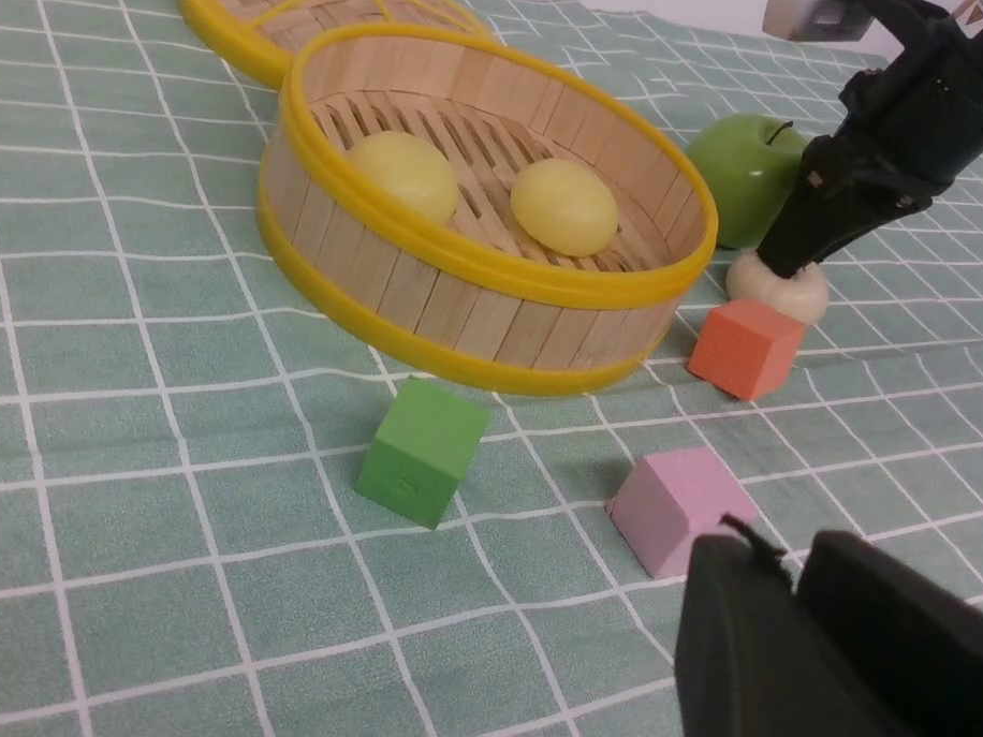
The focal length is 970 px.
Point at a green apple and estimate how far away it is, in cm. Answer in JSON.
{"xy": [747, 148], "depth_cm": 54.1}
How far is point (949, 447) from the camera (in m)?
0.511
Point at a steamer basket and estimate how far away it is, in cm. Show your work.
Position in the image: (518, 320)
Edges: (275, 129), (682, 297)
Span in pixels = √((682 − 275)² + (297 − 129)²) = 440 px
Actual span ≈ 19.6 cm
Distance from the camera = focal length × actual span / span in pixels = 970 × 19.6 / 440 = 43.2 cm
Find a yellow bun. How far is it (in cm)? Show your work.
Position in the image: (561, 196)
Edges: (515, 181), (616, 232)
Span in pixels = √((616 − 515)² + (232 − 181)²) = 113 px
Actual span ≈ 5.6 cm
Distance from the camera = focal length × actual span / span in pixels = 970 × 5.6 / 113 = 48.1 cm
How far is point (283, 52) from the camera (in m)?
0.556
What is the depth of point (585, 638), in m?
0.336
